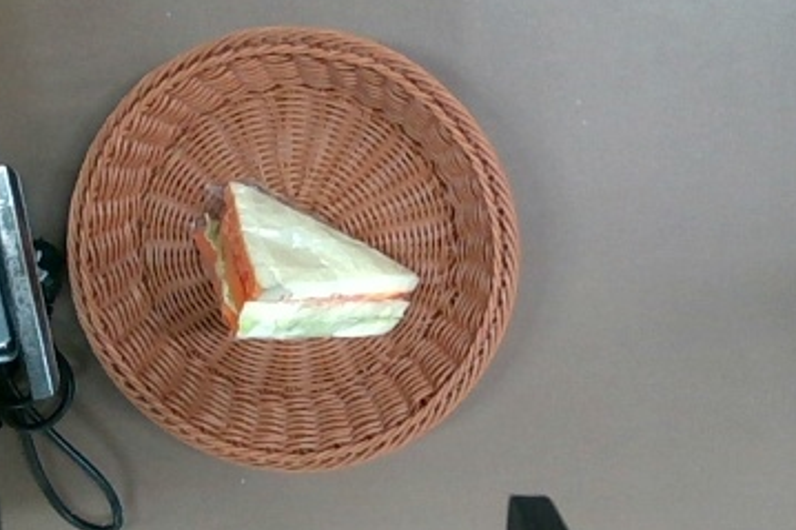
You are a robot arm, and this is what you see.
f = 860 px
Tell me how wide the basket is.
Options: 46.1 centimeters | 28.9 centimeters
28.9 centimeters

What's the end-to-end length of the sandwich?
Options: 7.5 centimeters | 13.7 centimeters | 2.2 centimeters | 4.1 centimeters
13.7 centimeters

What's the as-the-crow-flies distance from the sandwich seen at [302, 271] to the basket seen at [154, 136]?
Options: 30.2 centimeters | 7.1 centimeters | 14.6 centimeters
14.6 centimeters

